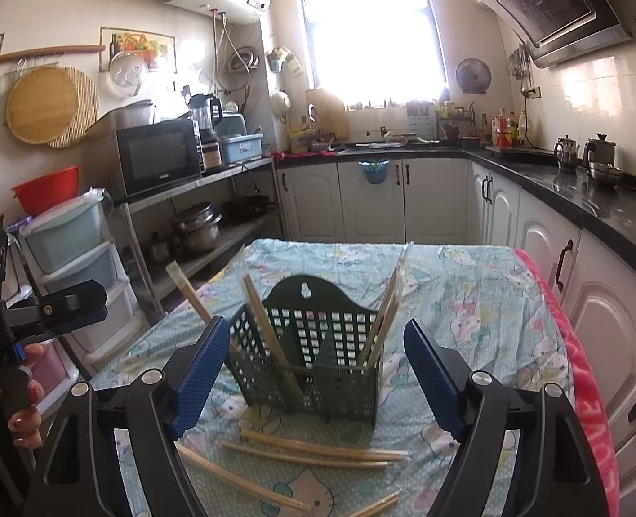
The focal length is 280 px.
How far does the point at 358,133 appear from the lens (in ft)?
6.75

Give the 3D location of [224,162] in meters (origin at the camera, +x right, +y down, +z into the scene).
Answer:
(-0.513, -0.523, 1.397)

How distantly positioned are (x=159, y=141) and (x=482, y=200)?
4.961ft

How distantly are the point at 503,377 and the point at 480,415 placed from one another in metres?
0.32

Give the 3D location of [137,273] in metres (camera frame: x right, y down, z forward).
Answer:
(-0.798, 0.072, 1.036)

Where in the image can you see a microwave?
(157, 162)

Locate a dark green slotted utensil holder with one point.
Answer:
[315, 351]

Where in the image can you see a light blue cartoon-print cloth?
(477, 297)

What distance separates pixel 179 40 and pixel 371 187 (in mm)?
1640

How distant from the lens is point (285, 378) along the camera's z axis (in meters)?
0.28

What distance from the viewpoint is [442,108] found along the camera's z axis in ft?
5.57

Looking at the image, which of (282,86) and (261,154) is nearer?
(261,154)

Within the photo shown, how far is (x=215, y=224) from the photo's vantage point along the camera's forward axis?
1.26m

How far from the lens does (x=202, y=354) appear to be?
90mm

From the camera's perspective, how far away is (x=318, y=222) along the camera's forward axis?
74.72 inches

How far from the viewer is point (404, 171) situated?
1566 mm

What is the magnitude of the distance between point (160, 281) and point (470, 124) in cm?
219.0

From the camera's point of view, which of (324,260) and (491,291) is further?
(324,260)

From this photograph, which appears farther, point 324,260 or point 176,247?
point 176,247

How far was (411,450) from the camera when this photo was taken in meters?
0.23
